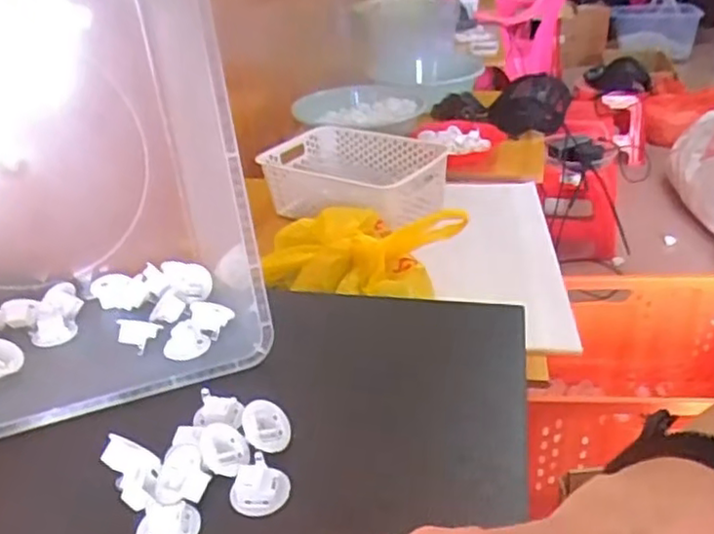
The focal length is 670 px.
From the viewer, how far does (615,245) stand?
206.0cm

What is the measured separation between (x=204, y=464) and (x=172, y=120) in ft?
0.958

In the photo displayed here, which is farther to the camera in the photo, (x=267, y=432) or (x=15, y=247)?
(x=15, y=247)

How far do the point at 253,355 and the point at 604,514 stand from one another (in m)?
0.306

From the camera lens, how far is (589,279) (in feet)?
4.523

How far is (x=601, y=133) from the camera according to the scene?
7.481 feet

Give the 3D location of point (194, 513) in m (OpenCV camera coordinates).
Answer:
(-0.088, 0.134, 0.364)

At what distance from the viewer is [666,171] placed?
221.1cm

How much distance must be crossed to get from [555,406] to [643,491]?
891 mm

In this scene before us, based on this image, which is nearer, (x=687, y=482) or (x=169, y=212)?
(x=687, y=482)

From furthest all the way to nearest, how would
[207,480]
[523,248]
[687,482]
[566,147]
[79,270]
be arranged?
1. [566,147]
2. [523,248]
3. [79,270]
4. [207,480]
5. [687,482]

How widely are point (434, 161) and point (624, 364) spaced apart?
686 millimetres

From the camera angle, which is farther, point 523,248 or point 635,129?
point 635,129

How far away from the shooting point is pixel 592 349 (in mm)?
1463

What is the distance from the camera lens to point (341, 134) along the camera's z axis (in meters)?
1.304

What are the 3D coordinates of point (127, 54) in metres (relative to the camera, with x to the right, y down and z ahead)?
(-0.176, -0.164, 0.516)

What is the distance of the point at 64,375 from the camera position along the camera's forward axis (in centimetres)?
47.7

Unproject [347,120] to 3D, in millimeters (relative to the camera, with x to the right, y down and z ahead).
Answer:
(-22, -340, 1555)

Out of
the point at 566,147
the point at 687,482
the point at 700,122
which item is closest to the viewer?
the point at 687,482

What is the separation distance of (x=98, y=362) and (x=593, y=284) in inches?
44.43

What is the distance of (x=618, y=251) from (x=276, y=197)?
1.285 meters

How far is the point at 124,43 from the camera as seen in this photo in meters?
0.518

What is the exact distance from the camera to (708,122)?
2364 mm
